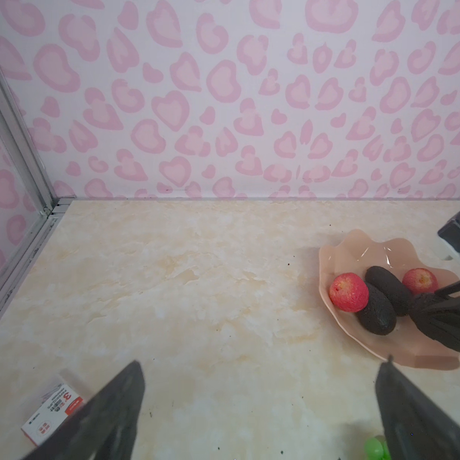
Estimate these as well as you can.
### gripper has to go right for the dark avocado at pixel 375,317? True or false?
true

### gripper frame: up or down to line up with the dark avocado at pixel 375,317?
down

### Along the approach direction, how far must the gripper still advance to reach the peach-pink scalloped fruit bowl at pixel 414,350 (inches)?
8.1 inches

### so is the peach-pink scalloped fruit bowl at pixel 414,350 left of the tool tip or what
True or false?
false

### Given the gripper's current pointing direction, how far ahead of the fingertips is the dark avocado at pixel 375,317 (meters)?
0.228 meters

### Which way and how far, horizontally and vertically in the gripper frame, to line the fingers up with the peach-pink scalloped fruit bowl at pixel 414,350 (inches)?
9.4 inches right and 9.4 inches down

